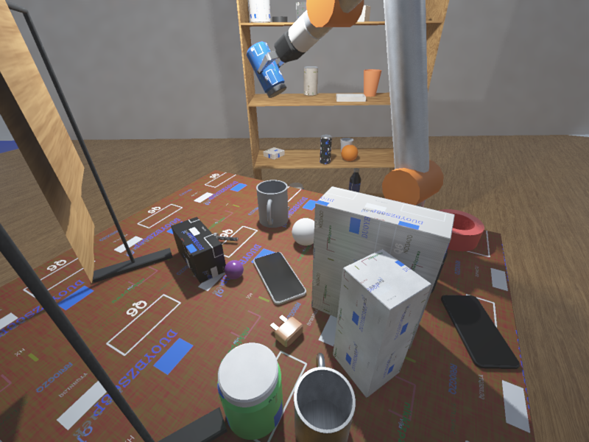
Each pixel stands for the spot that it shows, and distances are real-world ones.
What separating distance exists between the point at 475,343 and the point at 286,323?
1.026ft

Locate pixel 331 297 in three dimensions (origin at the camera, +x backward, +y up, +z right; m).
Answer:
(-0.497, -0.136, 0.066)

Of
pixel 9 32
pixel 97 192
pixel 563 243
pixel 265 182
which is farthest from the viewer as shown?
pixel 97 192

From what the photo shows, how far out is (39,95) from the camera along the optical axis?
0.30 m

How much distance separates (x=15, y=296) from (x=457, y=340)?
84.7 cm

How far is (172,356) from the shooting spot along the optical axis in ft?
1.50

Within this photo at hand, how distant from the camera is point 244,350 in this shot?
35.9cm

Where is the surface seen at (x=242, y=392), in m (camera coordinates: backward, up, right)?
(-0.316, -0.193, -0.058)

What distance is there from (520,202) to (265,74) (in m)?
2.34

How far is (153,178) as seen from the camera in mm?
2638

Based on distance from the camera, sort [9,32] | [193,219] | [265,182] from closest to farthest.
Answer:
[9,32]
[193,219]
[265,182]

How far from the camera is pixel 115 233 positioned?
748 millimetres

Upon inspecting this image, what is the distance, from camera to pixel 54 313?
19.3 centimetres

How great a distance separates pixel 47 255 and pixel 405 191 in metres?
2.10

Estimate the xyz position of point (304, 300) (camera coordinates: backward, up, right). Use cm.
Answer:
(-55.1, -15.7, 1.9)

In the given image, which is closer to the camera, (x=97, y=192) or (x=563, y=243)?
(x=563, y=243)

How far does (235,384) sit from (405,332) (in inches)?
8.52

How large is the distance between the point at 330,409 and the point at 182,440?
195 mm

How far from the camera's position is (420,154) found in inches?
21.60

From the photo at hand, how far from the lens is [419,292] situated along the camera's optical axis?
318 millimetres

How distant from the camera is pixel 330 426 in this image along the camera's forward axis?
0.37 metres

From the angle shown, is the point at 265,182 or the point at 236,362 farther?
the point at 265,182

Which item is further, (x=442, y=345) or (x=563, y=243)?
(x=563, y=243)
